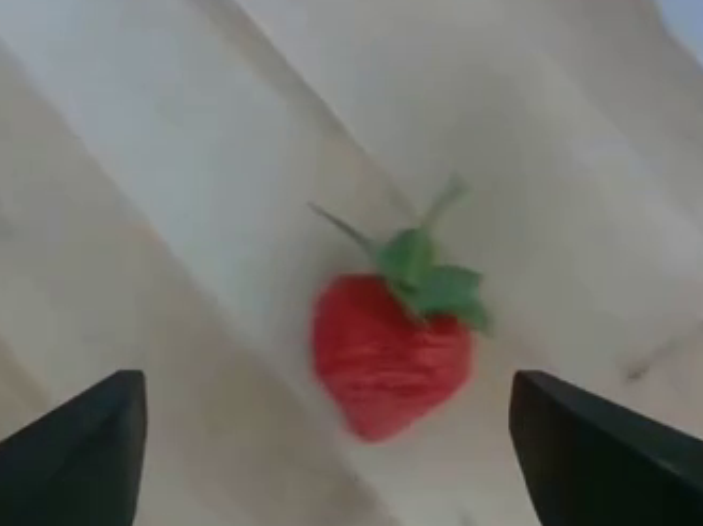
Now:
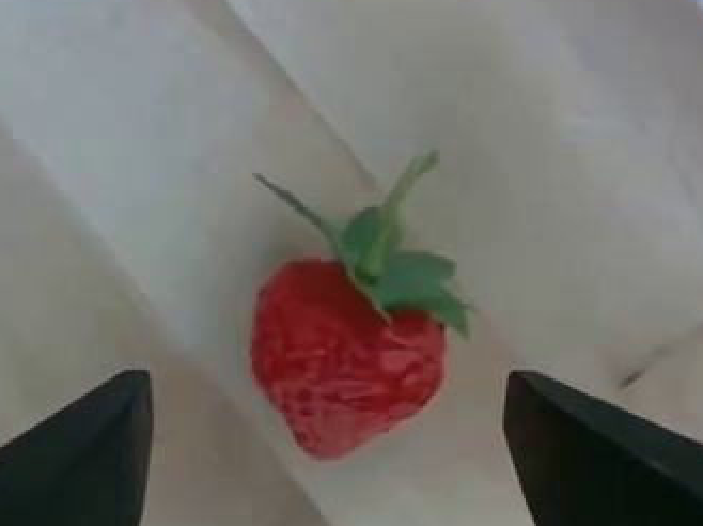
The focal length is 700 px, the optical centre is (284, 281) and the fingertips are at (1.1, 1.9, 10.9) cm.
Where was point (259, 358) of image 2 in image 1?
[316, 355]
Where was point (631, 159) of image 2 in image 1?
[633, 182]
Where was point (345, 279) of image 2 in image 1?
[387, 289]
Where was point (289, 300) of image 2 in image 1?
[341, 307]
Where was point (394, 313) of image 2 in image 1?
[429, 317]
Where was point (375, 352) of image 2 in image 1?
[414, 349]
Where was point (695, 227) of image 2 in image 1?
[692, 241]
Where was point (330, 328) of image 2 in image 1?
[376, 330]
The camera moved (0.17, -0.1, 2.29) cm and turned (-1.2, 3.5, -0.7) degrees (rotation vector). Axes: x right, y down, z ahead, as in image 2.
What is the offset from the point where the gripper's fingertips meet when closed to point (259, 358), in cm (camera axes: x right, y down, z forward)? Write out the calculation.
In image 1: (316, 355)
Lens distortion: small
Corrected for the turn = (316, 355) rotated by (1.2, -3.5, 0.7) degrees = (272, 340)
Parallax in y = 340 - 358 = -18 px
Pixels from centre = 340 - 281 = 59 px
Depth = (focal length × move down - pixels from centre × move ahead) / parallax = (700 × (-0.1) - 59 × 2.29) / (-18) = (-70 - 135.11) / (-18) = -205.11 / (-18) = 11.4 cm
Right of the camera = (x - centre x) × depth / focal length = (259 - 284) × 11.4 / 700 = -0.4 cm
Down from the camera = (y - centre y) × depth / focal length = (358 - 281) × 11.4 / 700 = 1.3 cm
From the fingertips = (right, down, depth) - fingertips = (-0.4, 1.3, 11.4) - (1.1, 1.9, 10.9) = (-1.5, -0.6, 0.5) cm
Would the fingertips close on that exact spot? maybe
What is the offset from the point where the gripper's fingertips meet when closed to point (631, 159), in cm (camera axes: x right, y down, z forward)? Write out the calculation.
In image 1: (633, 182)
Lens distortion: small
Corrected for the turn = (633, 182) rotated by (1.2, -3.5, 0.7) degrees = (583, 174)
Parallax in x = 583 - 631 = -48 px
Pixels from centre = 583 - 284 = 299 px
Depth = (focal length × move right - pixels from centre × move ahead) / parallax = (700 × 0.17 - 299 × 2.29) / (-48) = (119 - 684.71) / (-48) = -565.71 / (-48) = 11.8 cm
Right of the camera = (x - centre x) × depth / focal length = (631 - 284) × 11.8 / 700 = 5.8 cm
Down from the camera = (y - centre y) × depth / focal length = (159 - 281) × 11.8 / 700 = -2.1 cm
From the fingertips = (right, down, depth) - fingertips = (5.8, -2.1, 11.8) - (1.1, 1.9, 10.9) = (4.7, -4.0, 0.9) cm
Would the fingertips close on that exact spot? no
